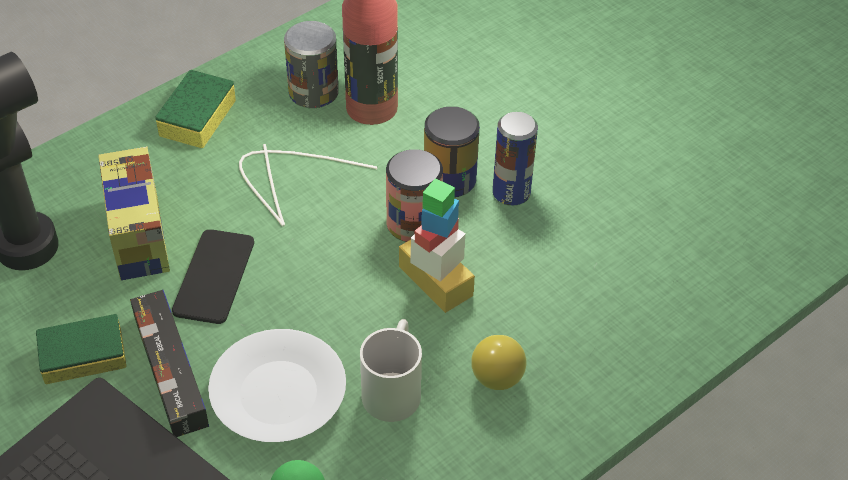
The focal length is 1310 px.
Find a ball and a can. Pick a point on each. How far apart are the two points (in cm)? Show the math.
Ball: at (498, 362), depth: about 154.7 cm
Can: at (454, 145), depth: about 172.1 cm
Offset across the image: about 27.4 cm
Depth offset = 172.1 - 154.7 = 17.4 cm
Straight-line distance = sqrt(offset across the image^2 + depth offset^2) = sqrt(27.4^2 + 17.4^2) = 32.5 cm
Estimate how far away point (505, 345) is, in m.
1.556
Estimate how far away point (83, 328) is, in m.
1.607
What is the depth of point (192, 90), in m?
1.881
